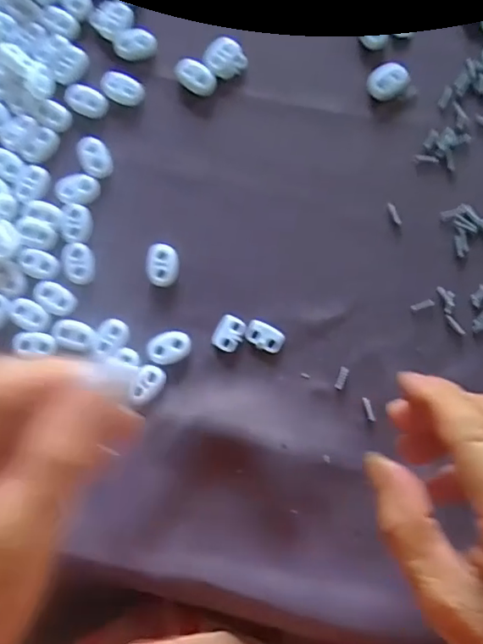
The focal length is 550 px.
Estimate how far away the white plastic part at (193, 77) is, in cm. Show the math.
Opposite edges: (176, 64), (214, 91)
Physical span: about 2.6 cm
Span in the image = sqrt((214 - 176)^2 + (91 - 64)^2) = 47 px
Distance = focal length * physical span / span in the image = 550 * 2.6 / 47 = 30.4 cm
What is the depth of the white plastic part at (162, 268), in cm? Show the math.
Opposite edges: (162, 243), (162, 288)
Physical span: about 2.5 cm
Span in the image = 288 - 243 = 45 px
Distance = focal length * physical span / span in the image = 550 * 2.5 / 45 = 30.6 cm
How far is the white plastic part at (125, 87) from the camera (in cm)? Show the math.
Opposite edges: (101, 78), (143, 99)
Physical span: about 2.7 cm
Span in the image = sqrt((143 - 101)^2 + (99 - 78)^2) = 47 px
Distance = focal length * physical span / span in the image = 550 * 2.7 / 47 = 31.6 cm
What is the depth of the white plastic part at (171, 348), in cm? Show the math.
Opposite edges: (146, 348), (191, 348)
Physical span: about 2.5 cm
Span in the image = 191 - 146 = 45 px
Distance = focal length * physical span / span in the image = 550 * 2.5 / 45 = 30.6 cm
